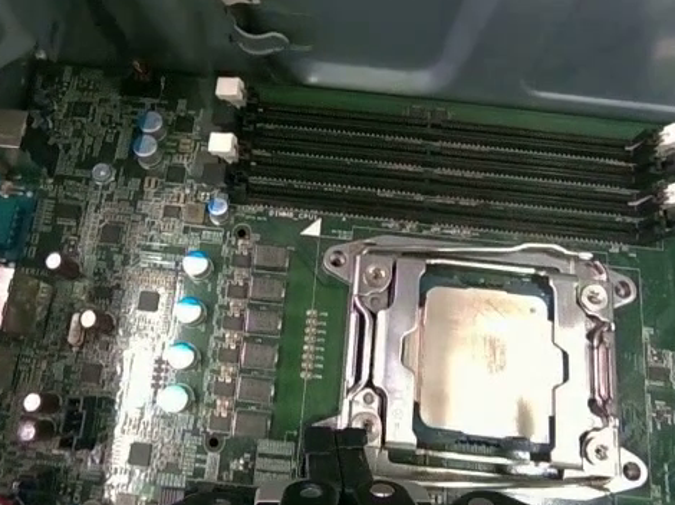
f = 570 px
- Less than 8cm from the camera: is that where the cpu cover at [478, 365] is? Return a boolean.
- False
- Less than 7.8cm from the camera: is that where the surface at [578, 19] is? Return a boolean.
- False
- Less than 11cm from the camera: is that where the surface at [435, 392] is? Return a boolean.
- False
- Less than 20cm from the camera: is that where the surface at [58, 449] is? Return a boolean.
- True
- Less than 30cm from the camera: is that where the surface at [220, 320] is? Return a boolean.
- True
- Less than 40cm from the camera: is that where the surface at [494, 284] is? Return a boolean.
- True
